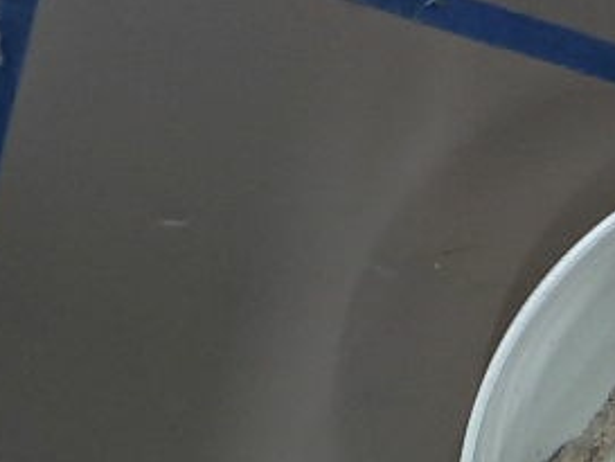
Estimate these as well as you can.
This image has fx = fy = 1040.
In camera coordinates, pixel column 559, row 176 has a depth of 30 cm.
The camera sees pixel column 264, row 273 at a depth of 29 cm.
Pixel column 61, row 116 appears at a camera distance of 27 cm.
